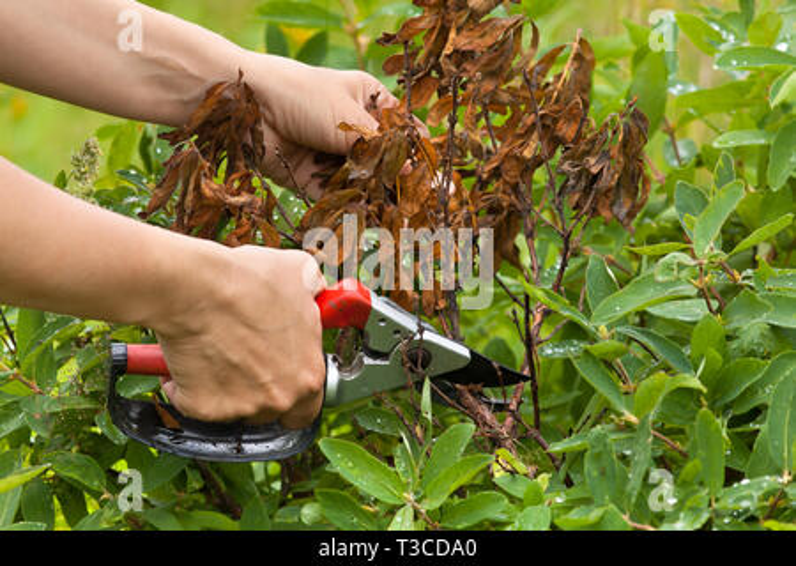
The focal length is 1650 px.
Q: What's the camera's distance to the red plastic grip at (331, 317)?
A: The estimated depth of the red plastic grip at (331, 317) from the camera is 0.815 meters.
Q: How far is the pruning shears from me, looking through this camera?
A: Seen from the camera, the pruning shears lies at a depth of 0.832 meters.
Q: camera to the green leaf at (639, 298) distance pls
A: The green leaf at (639, 298) is at a depth of 0.781 meters.
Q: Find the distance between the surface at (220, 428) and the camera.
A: From where the picture was taken, the surface at (220, 428) is about 0.828 meters away.
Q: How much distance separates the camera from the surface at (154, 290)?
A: The estimated depth of the surface at (154, 290) from the camera is 0.755 meters.
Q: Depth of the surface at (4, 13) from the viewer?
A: The distance from the camera to the surface at (4, 13) is 0.881 meters.
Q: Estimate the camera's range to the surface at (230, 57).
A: The distance between the lens and the surface at (230, 57) is 0.918 meters.
